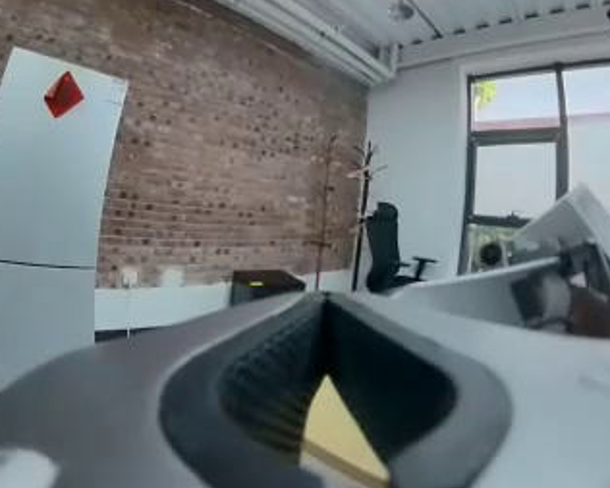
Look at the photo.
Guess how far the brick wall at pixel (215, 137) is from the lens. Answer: About 1.93 m.
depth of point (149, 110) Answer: About 1.58 m.
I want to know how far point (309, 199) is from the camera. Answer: About 2.67 m.
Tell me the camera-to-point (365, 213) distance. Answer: About 2.82 m.
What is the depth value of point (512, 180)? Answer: About 2.25 m.
